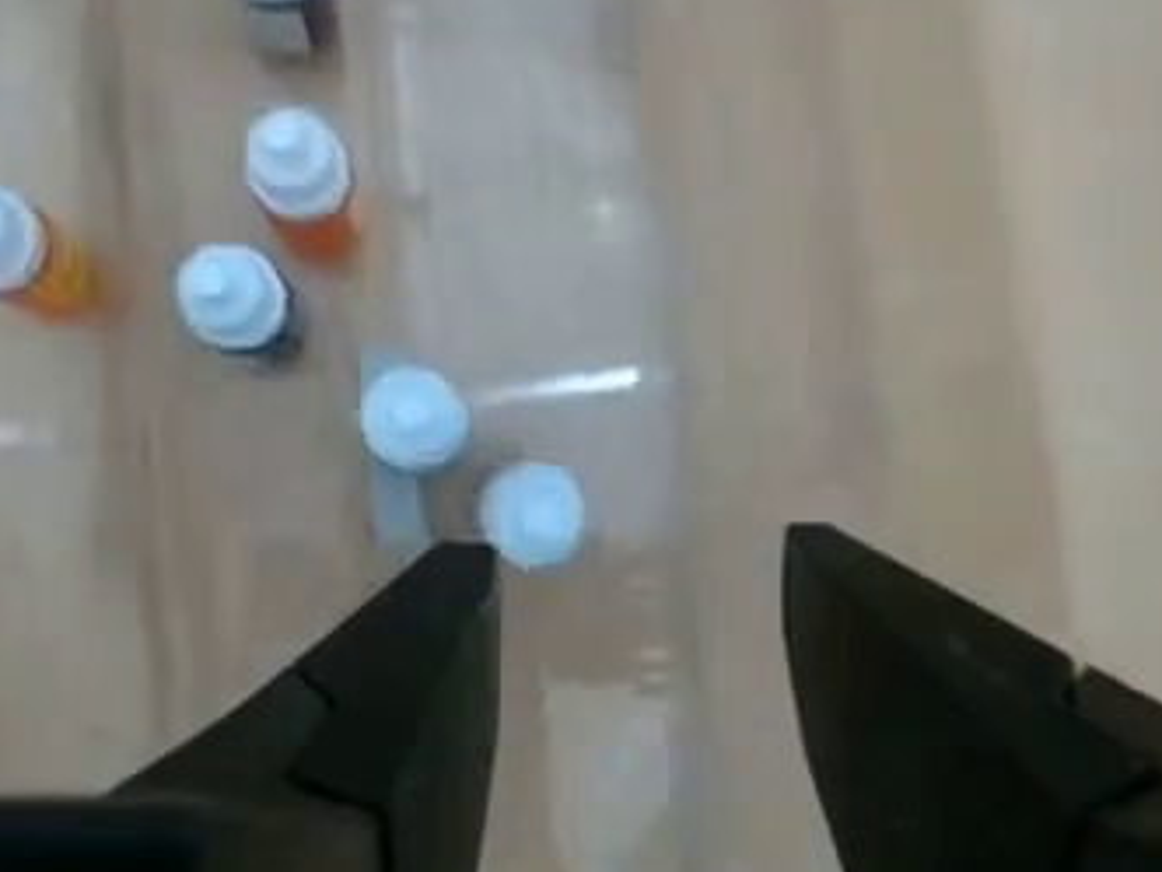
Toward the white-capped bottle near column 236, row 299, the orange-banded bottle near column 292, row 152 must move in the image in this vertical direction: down.
To sit at the horizontal centre of the frame, the white-capped bottle near column 236, row 299 should move right.
